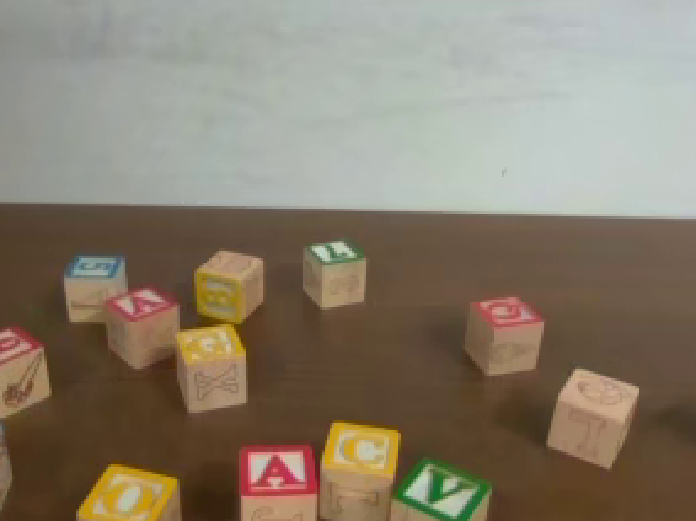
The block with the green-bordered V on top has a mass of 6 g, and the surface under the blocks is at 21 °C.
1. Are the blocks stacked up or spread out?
They are spread out on the surface rather than stacked.
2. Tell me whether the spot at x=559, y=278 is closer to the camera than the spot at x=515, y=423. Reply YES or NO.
NO
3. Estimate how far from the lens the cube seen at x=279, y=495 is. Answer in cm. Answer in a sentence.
The cube seen at x=279, y=495 appears at a camera distance of 30.3cm.
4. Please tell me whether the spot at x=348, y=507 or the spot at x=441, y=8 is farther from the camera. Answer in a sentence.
Seen from the camera, of the spot at x=348, y=507 and the spot at x=441, y=8 the further one is the spot at x=441, y=8.
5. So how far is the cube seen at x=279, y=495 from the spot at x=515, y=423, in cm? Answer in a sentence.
The cube seen at x=279, y=495 and the spot at x=515, y=423 sit about 14.7cm from each other.
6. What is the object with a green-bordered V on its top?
A wooden alphabet block
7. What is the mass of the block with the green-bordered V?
Its mass is 6 g.
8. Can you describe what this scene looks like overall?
Wooden toy blocks are scattered across a dark brown surface in front of a pale wall. Many of them have a painted face with a letter or other character in red, yellow, green or blue, and some show outlined pictures on their plain wooden sides.
